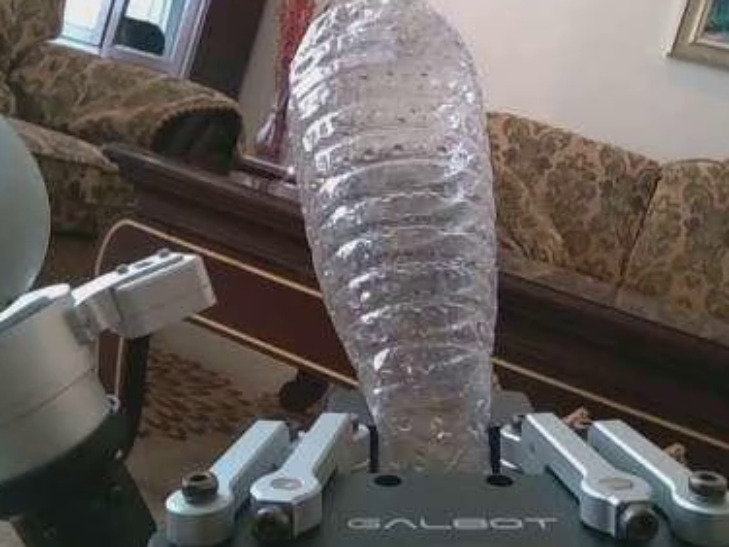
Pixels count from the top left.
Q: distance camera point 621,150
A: It's about 8.8ft away.
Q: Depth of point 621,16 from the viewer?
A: Roughly 9.5ft.
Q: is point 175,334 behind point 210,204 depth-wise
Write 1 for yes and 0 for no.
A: 1
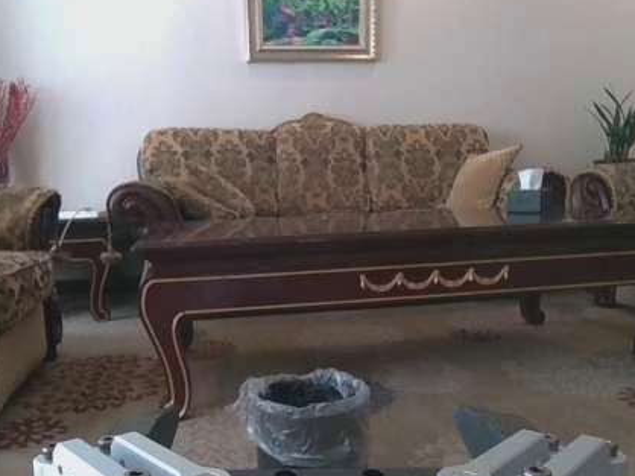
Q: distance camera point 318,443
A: It's about 3.4ft away.
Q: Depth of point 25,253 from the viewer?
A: Roughly 6.4ft.
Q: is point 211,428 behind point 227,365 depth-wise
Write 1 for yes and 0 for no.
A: 0
